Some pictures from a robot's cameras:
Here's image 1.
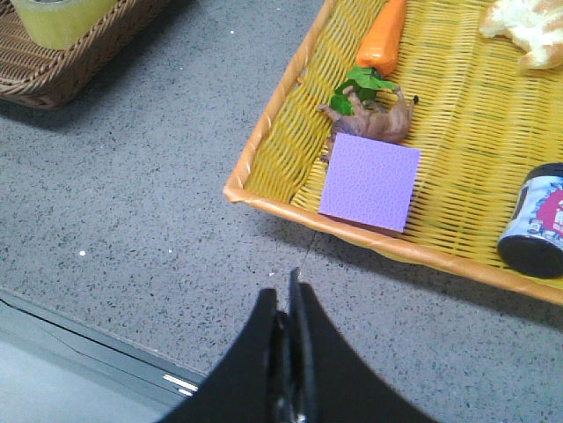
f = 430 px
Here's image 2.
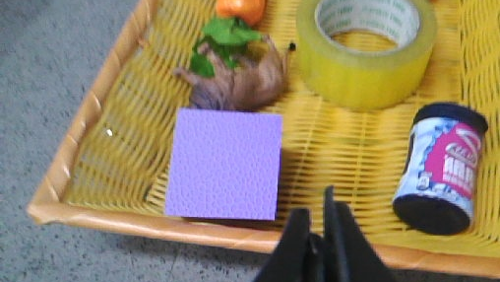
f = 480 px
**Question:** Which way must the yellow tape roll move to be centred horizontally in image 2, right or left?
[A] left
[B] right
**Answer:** A

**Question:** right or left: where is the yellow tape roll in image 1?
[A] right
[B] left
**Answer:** B

